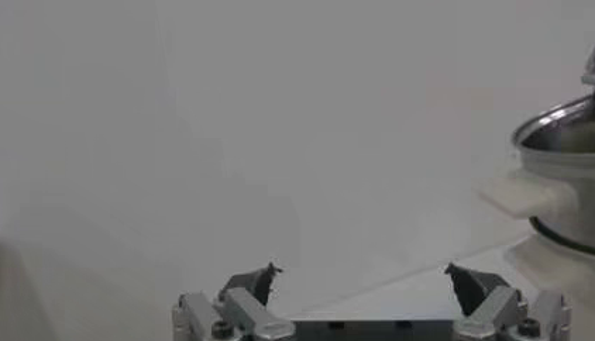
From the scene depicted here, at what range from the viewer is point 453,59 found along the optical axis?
0.662 meters

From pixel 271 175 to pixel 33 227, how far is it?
0.353m

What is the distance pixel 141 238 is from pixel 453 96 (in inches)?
20.10

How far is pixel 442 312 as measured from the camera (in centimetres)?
59.4

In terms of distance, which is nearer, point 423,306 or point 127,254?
point 423,306

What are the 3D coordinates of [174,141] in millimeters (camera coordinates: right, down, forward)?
(-175, -41, 681)

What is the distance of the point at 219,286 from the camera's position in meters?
0.732

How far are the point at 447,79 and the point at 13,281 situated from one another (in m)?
0.710

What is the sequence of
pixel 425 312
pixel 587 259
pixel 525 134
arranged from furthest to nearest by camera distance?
pixel 425 312
pixel 525 134
pixel 587 259

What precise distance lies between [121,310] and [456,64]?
62.9 centimetres

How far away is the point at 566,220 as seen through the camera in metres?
0.310

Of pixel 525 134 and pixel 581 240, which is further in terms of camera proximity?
pixel 525 134

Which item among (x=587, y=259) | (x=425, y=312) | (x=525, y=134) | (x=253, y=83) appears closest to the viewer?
(x=587, y=259)

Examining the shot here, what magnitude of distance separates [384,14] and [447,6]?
0.093 metres

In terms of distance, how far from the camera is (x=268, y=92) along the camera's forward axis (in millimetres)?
669

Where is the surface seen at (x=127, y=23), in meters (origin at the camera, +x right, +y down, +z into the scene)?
(-0.228, -0.199, 0.646)

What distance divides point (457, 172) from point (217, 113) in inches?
14.59

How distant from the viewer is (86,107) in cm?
66.9

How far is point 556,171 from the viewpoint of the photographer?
0.998 feet

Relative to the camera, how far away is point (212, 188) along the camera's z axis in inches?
27.46

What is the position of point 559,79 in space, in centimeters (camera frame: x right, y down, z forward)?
(39.7, -13.8, 66.9)

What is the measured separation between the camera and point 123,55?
655mm
